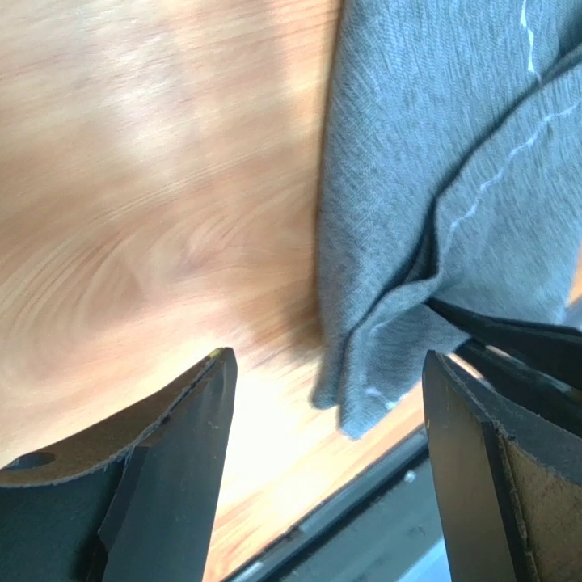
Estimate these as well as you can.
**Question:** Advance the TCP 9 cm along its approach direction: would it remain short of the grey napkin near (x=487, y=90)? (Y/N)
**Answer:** Y

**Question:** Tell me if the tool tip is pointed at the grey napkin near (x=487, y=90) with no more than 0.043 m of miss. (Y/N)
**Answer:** N

